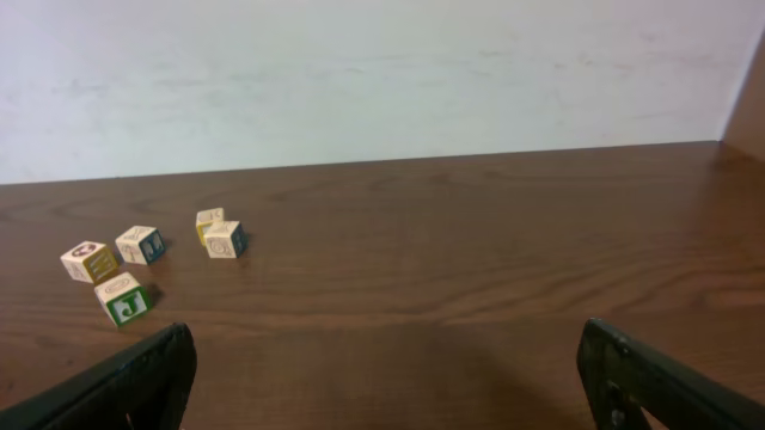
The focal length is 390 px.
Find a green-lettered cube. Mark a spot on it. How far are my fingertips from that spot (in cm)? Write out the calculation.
Where the fingertips would meet: pixel (378, 355), depth ~ 9.5 cm
Green-lettered cube: pixel (121, 293), depth ~ 32.9 cm
Forward = object depth - fingertip depth = 32.9 - 9.5 = 23.4 cm
Right of the fingertips ~ -22.0 cm
Down from the fingertips ~ 3.3 cm
Straight-line distance = sqrt(forward**2 + right**2 + down**2) = sqrt(23.4**2 + (-22.0)**2 + 3.3**2) = 32.3 cm
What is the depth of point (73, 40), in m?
0.51
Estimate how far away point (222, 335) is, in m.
0.32
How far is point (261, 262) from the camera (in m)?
0.41
